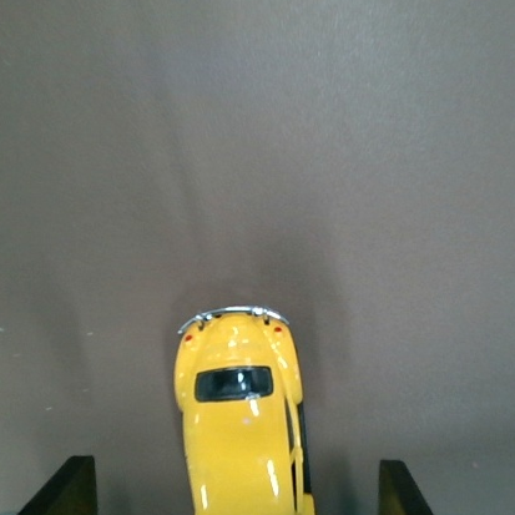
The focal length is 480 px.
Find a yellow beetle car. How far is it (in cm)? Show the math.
Position in the image: (236, 373)
Endpoints: (186, 453), (304, 441)
Apparent size = √((304 − 186)² + (453 − 441)²) = 119 px
Real size ≈ 3.9 cm
Depth = focal length × real size / apparent size = 480 × 3.9 / 119 = 15.7 cm
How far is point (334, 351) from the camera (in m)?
0.19
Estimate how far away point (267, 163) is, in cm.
17.9
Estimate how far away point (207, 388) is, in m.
0.15
